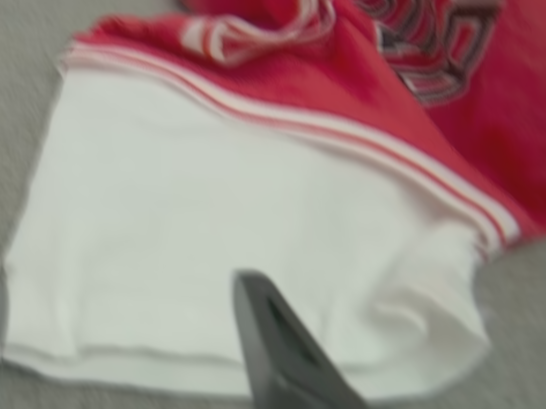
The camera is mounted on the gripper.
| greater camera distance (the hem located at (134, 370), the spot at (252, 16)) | spot at (252, 16) |
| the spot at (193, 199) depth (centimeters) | 16.3 |
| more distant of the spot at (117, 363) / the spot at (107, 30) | spot at (107, 30) |
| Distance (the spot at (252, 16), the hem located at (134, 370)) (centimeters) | 16.4 |
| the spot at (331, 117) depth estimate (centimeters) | 19.9 |
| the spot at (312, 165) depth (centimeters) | 18.3 |
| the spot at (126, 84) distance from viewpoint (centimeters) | 19.2 |
